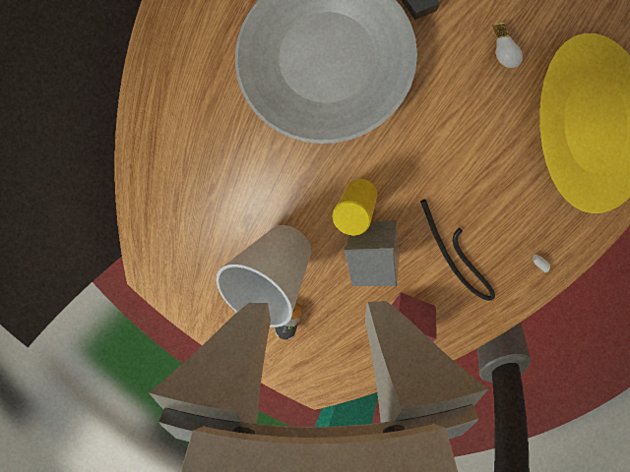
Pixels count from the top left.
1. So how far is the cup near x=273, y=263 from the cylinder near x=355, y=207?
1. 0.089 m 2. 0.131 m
1
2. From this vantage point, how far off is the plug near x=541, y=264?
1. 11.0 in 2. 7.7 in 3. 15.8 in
2
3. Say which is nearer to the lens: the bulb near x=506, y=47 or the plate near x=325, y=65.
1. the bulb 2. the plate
1
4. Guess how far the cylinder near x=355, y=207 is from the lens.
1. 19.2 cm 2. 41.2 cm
1
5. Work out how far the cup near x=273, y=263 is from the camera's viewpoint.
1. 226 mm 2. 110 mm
1
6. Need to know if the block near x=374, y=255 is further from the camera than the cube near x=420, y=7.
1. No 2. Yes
2
